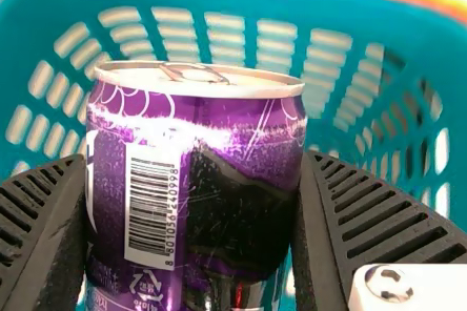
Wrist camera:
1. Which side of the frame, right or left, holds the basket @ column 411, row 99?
right
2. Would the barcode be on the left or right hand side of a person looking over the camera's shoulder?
left
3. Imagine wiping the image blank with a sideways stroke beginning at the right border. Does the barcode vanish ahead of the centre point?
no
